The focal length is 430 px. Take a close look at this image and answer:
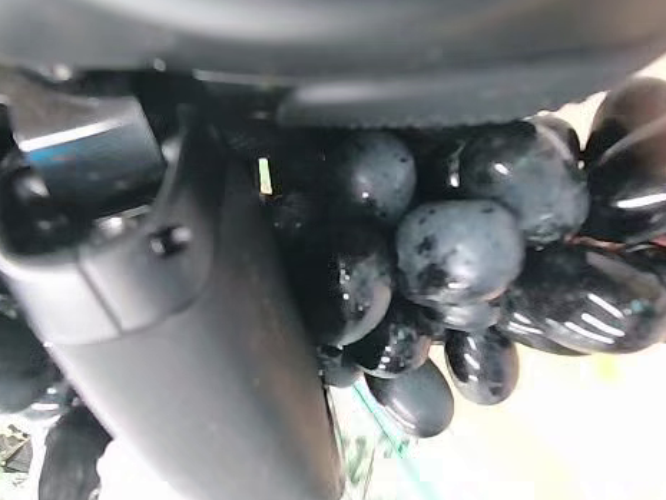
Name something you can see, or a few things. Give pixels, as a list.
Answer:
- berries (463, 251)

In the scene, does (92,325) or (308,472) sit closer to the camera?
(92,325)

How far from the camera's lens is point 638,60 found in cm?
5.4

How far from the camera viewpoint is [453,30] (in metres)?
0.047

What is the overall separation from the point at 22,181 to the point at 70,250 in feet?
0.047

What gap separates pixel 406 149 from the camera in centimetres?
7.8

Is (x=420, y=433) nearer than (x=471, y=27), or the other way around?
(x=471, y=27)

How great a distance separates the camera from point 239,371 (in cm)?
6.4

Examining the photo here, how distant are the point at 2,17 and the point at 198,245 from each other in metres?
0.032

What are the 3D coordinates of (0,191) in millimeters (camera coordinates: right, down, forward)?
(-45, -8, 56)

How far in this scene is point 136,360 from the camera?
5.7cm

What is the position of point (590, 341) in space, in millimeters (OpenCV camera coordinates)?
(48, 17, 83)

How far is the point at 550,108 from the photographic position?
61mm

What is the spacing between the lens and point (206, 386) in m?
0.062

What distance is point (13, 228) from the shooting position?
0.179 ft

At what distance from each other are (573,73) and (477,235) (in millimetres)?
26

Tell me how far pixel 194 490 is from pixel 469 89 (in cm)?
7.7

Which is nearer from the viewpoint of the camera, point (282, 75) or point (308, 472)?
point (282, 75)
